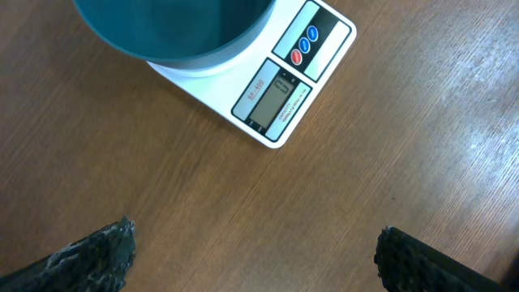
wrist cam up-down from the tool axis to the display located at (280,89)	up: 0.3 in
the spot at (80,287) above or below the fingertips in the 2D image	below
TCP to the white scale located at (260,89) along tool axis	7.6 in
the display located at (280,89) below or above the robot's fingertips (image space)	above
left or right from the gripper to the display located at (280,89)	right
